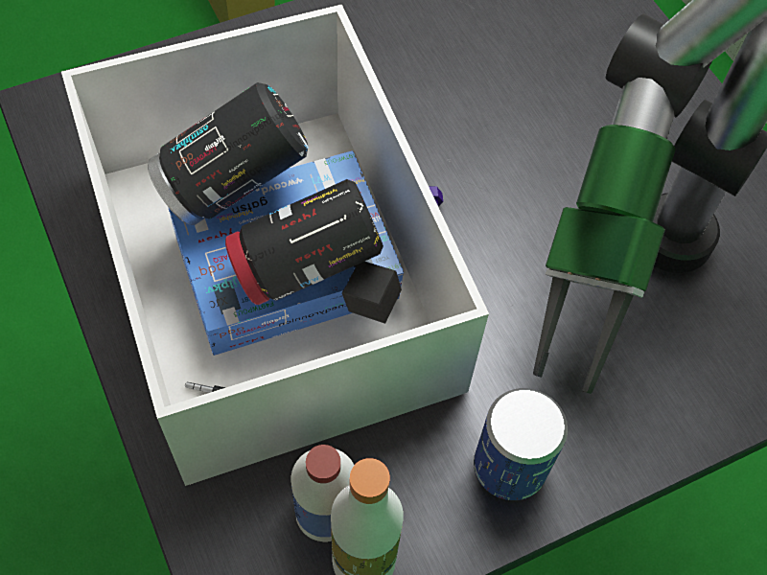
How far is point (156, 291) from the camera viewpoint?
42.55 inches

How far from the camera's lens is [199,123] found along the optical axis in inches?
38.76

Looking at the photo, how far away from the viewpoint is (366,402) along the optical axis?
96.2 centimetres

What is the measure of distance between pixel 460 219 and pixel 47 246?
1.349 metres

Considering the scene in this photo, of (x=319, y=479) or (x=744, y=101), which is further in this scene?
(x=744, y=101)

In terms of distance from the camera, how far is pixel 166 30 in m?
2.543

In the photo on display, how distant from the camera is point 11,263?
7.167ft

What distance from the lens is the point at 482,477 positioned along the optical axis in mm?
969

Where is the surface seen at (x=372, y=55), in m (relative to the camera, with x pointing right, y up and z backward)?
(-0.014, 0.294, -1.267)

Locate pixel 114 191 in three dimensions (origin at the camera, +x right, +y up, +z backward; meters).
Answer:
(-0.308, 0.110, -1.145)

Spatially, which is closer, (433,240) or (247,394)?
(247,394)

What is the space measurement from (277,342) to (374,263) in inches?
5.26

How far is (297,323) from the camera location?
104.9 centimetres

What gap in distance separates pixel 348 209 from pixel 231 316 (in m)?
0.170

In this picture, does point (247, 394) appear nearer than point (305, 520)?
Yes

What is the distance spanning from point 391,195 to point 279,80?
0.629ft

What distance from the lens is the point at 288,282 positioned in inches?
37.36

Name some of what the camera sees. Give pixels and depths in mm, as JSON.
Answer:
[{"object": "jar", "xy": [227, 154], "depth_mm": 962}]
